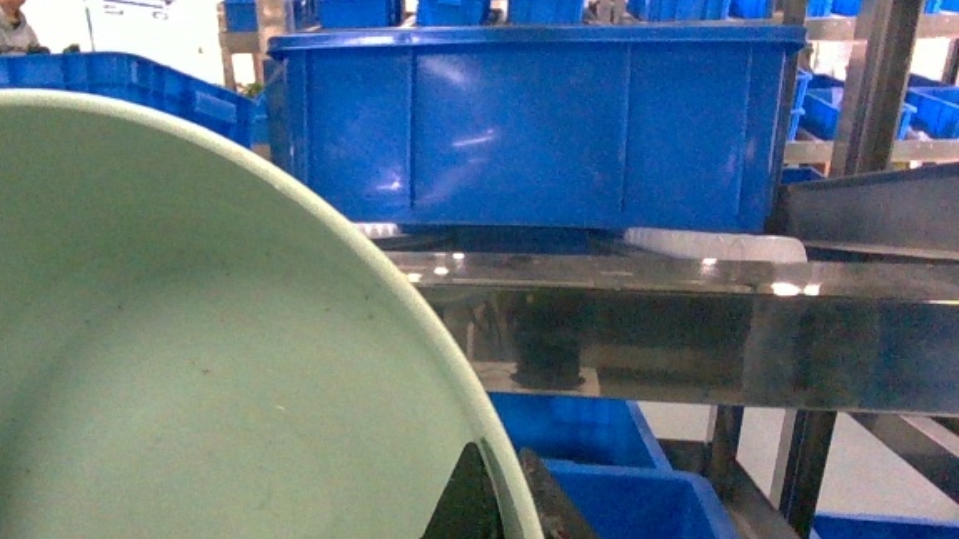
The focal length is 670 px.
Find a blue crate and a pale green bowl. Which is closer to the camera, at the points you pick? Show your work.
Blue crate: at (582, 125), depth ~ 61.2 cm
Pale green bowl: at (185, 418), depth ~ 11.3 cm
Comparison: 11.3 < 61.2
Closer to the camera: pale green bowl
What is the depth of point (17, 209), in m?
0.093
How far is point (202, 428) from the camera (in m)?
0.112
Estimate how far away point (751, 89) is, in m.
0.579
